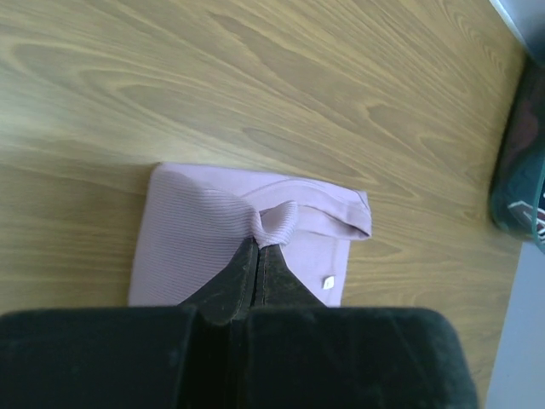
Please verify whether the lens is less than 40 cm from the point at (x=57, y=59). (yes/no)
yes
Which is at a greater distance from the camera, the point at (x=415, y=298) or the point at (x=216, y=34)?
the point at (x=415, y=298)
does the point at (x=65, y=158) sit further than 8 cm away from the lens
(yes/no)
yes
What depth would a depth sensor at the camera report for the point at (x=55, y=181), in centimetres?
20.4 cm
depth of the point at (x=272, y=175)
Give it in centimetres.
29.6 cm
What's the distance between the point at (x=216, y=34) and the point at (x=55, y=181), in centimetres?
15.4 cm
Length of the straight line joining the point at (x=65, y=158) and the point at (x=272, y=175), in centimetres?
15.7 cm
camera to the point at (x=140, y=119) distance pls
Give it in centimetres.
22.8 cm
